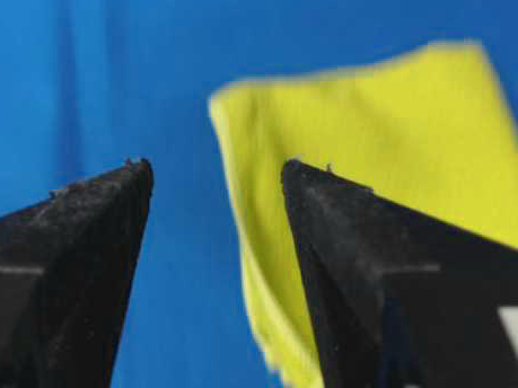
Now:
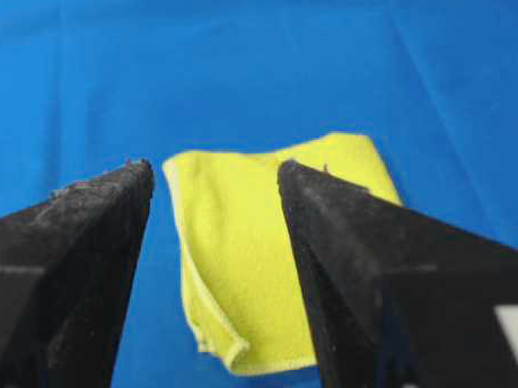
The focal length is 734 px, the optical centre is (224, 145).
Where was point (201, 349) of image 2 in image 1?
[264, 359]
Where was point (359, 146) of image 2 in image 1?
[463, 68]
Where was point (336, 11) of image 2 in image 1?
out of view
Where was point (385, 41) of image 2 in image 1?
out of view
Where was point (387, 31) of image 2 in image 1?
out of view
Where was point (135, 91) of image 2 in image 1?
out of view
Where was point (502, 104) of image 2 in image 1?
out of view
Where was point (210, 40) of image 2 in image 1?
out of view
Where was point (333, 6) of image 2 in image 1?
out of view
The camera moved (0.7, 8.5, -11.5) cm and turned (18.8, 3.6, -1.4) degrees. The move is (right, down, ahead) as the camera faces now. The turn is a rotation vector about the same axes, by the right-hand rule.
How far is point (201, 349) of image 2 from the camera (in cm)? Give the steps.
Match in image 1: (264, 359)
Lens distortion: small
With the camera's turn undone = (264, 359) rotated by (-18.8, -3.6, 1.4) degrees = (211, 660)
Shift in y = 660 − 349 = 311 px
Pixels from centre = 660 − 145 = 515 px
Depth = (focal length × move down − pixels from centre × move ahead) ÷ shift = (734 × 8.5 − 515 × (-11.5)) ÷ 311 = (6239 − (-5922.5)) ÷ 311 = 12161.5 ÷ 311 = 39.1 cm
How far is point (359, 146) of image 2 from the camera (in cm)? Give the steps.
Match in image 1: (463, 68)
Lens distortion: small
With the camera's turn undone = (463, 68) rotated by (-18.8, -3.6, 1.4) degrees = (416, 317)
Shift in y = 317 − 146 = 171 px
Pixels from centre = 317 − 145 = 172 px
Depth = (focal length × move down − pixels from centre × move ahead) ÷ shift = (734 × 8.5 − 172 × (-11.5)) ÷ 171 = (6239 − (-1978)) ÷ 171 = 8217 ÷ 171 = 48.1 cm
